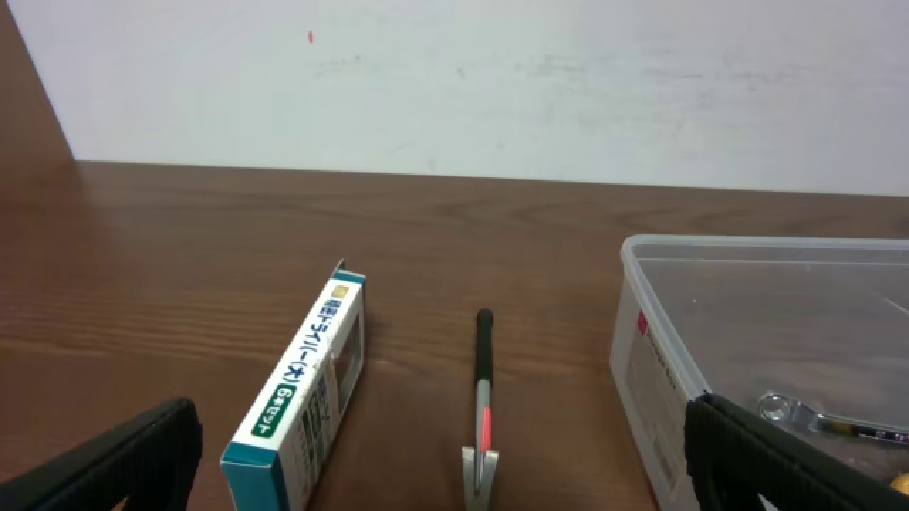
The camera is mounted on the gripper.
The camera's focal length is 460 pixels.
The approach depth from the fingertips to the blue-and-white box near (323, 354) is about 5 inches.
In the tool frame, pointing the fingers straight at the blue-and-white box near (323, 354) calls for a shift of 3 inches to the left and 3 inches down.
